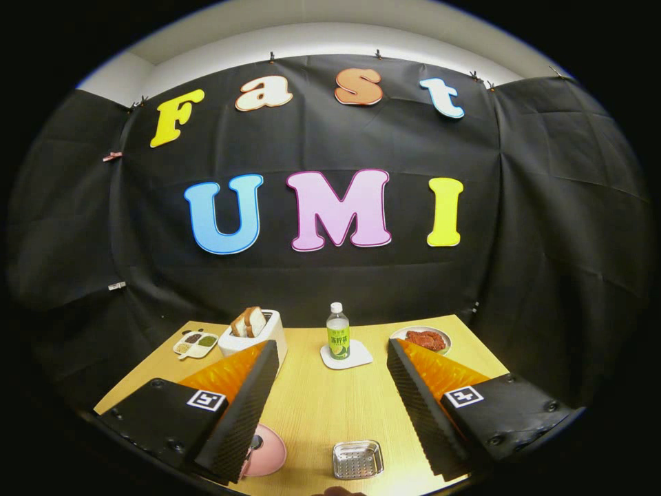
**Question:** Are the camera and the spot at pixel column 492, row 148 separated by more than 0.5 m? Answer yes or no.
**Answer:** Yes.

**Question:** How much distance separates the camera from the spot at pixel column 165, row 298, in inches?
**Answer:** 33.9 in.

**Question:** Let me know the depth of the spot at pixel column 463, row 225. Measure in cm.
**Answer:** 80.2 cm.

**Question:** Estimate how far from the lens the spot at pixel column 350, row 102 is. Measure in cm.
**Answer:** 70.2 cm.

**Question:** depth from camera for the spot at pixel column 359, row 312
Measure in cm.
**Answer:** 86.9 cm.

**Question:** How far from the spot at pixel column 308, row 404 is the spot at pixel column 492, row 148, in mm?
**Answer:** 1273 mm.

